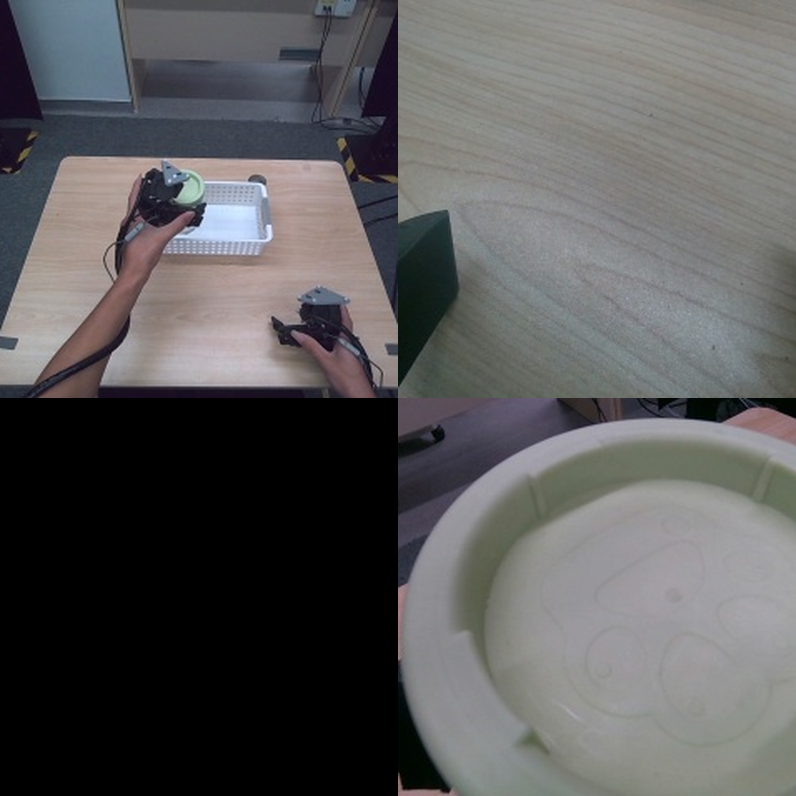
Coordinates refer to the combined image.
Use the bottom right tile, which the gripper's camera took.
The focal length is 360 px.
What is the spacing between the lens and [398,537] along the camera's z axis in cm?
141.9

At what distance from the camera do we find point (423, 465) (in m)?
1.72

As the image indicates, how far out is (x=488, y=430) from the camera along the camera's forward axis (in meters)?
1.85

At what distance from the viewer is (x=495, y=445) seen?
1750 millimetres

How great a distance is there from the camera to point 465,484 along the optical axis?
157.7 centimetres

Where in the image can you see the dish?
(675, 622)

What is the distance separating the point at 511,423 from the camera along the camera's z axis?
6.094ft

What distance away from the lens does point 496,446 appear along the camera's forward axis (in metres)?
1.73
